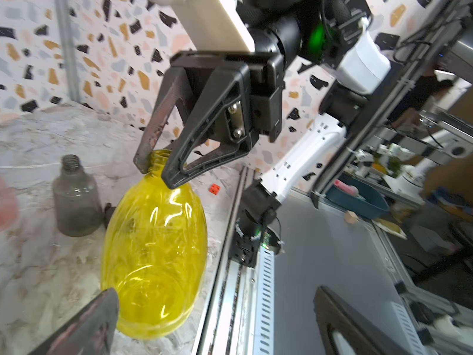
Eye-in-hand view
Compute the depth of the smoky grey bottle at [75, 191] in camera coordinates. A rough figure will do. 353 millimeters
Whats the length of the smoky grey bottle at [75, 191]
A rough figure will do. 156 millimeters
